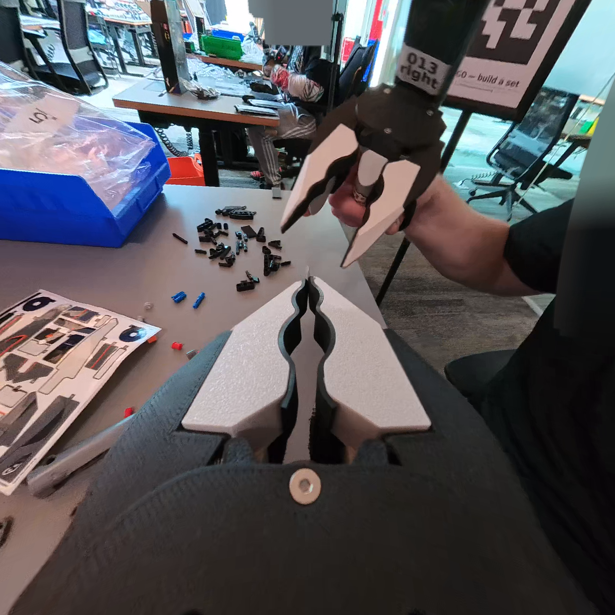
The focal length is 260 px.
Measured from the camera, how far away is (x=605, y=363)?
23.7 cm

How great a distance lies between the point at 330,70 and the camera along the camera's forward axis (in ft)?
4.827

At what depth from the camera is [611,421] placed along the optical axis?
0.727 ft

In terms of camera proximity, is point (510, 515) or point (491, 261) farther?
point (491, 261)

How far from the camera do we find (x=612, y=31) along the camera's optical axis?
121.7 cm

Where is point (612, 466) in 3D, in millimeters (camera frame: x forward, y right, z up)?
(213, 252, -131)

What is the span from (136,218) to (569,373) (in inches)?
21.98

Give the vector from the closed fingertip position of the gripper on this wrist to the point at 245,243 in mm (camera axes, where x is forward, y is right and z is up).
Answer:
(255, -98, 86)

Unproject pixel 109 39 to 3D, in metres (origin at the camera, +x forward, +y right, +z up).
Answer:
(3.948, -3.036, 4.100)

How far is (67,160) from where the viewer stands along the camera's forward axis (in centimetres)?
34.3

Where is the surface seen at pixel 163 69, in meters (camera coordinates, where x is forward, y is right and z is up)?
(1.284, -0.715, 1.183)

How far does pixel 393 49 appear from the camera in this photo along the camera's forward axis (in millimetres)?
3089

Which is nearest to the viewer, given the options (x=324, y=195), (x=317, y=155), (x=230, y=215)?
(x=317, y=155)

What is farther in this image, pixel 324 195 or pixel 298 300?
pixel 324 195

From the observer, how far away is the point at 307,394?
9.96 inches

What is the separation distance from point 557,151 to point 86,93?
13.241 ft

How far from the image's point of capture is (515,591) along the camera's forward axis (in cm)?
3.8

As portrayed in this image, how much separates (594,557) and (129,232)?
0.606 m

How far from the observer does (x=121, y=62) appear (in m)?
4.165

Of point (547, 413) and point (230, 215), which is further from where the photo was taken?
point (230, 215)

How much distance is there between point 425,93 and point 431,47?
37 millimetres

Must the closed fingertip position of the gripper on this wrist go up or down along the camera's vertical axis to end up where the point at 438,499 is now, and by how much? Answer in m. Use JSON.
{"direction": "down", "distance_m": 0.051}

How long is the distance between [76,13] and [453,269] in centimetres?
344.6

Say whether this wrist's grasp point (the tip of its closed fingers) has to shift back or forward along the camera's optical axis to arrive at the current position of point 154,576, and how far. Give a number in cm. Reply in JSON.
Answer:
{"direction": "back", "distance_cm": 11.2}

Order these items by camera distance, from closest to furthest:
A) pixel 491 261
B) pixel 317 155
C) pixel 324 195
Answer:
pixel 317 155 → pixel 324 195 → pixel 491 261

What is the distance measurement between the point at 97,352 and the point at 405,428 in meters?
0.279

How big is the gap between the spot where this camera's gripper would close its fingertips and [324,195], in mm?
119
